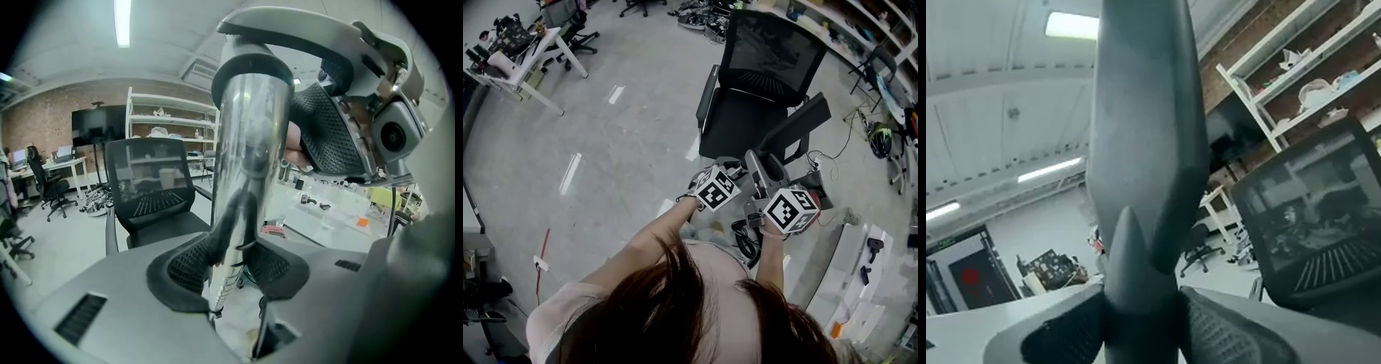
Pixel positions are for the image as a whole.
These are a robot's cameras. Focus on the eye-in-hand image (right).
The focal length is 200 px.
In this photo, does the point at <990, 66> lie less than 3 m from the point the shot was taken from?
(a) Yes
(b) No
a
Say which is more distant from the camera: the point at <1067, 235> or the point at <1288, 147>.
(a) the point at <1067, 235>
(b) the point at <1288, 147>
a
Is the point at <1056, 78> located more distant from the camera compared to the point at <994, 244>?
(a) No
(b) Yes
a
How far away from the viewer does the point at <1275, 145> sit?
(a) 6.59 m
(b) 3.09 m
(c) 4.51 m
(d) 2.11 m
d
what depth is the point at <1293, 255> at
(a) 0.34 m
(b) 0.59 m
b
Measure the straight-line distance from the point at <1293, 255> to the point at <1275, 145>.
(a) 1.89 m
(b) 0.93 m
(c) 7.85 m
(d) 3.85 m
a
